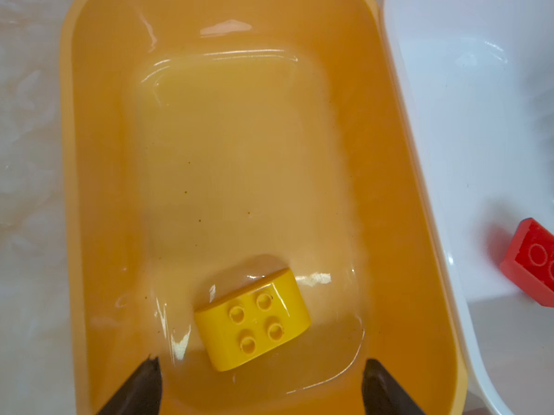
Prompt: Is a rightward sweep from the image centre the one that risks meeting the white bin seen at (x=544, y=135)? Answer in JSON.
Response: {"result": "yes"}

Prompt: Starting from the middle of the photo, should the arm slide right or left to avoid the white bin seen at (x=544, y=135)? Answer in JSON.
Response: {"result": "left"}

